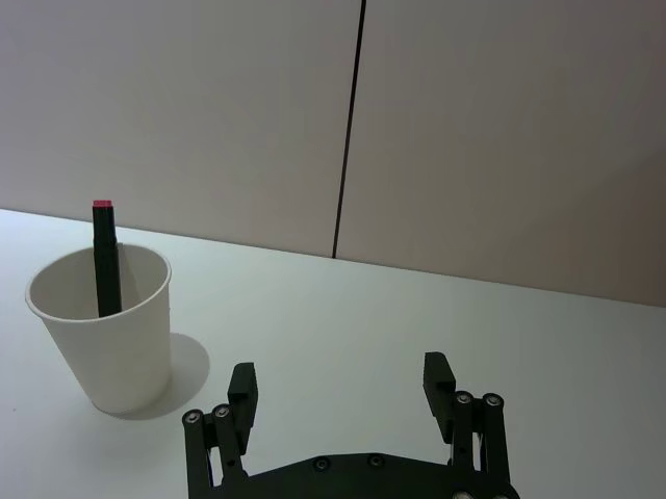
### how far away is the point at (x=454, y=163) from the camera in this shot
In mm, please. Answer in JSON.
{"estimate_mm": 433}

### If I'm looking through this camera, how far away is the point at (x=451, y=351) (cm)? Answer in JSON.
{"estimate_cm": 41.8}

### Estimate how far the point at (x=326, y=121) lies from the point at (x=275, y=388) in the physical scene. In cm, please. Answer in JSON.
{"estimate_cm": 27.0}

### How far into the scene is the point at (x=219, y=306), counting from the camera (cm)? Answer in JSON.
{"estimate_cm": 43.8}

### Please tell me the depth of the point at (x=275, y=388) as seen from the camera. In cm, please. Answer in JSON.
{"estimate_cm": 36.2}

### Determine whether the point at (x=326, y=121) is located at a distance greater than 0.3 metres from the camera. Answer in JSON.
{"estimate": true}

